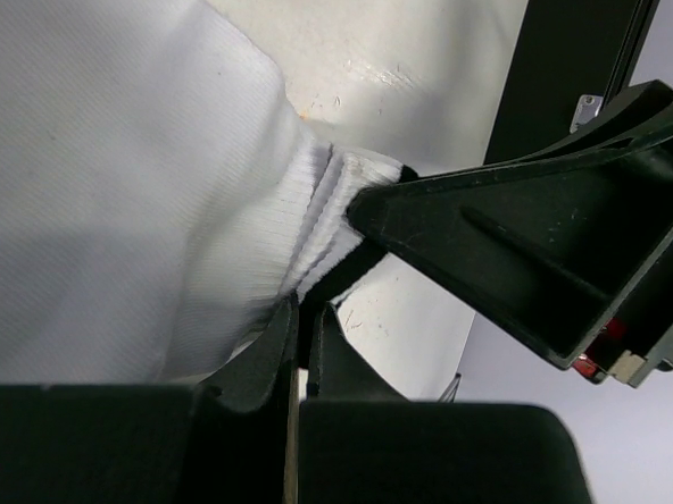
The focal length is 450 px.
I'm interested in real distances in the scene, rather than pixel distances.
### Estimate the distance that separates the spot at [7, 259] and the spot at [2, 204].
Roughly 10 mm

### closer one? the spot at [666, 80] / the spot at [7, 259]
The spot at [7, 259]

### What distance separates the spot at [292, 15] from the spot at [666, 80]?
Roughly 567 mm

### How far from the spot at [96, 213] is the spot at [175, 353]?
Roughly 52 mm

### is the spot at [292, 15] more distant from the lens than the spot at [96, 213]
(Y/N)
Y

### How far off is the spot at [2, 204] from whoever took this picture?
Roughly 74 mm

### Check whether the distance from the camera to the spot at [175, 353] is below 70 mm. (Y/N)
N

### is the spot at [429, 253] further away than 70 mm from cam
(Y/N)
Y

